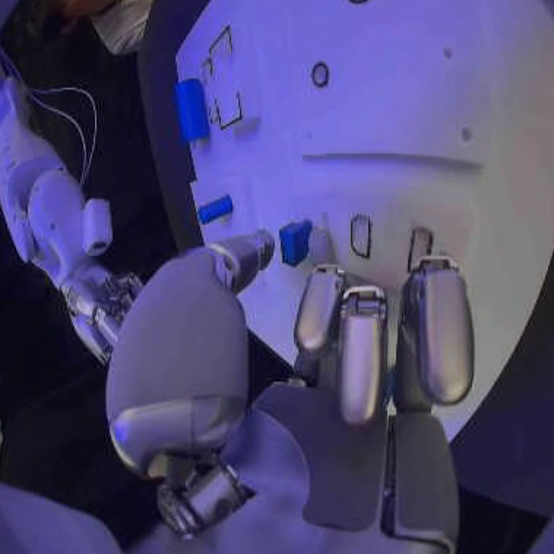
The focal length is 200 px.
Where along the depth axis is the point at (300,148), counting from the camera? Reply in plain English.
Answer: Along the camera's viewing axis, the point at (300,148) is 126 millimetres out.
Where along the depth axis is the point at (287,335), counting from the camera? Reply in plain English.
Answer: Along the camera's viewing axis, the point at (287,335) is 239 millimetres out.
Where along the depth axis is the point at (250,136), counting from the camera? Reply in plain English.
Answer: Along the camera's viewing axis, the point at (250,136) is 163 millimetres out.
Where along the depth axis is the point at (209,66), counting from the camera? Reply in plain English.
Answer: Along the camera's viewing axis, the point at (209,66) is 149 millimetres out.
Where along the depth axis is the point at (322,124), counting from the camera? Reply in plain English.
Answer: Along the camera's viewing axis, the point at (322,124) is 106 millimetres out.
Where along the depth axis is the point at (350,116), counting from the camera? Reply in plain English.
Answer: Along the camera's viewing axis, the point at (350,116) is 92 millimetres out.
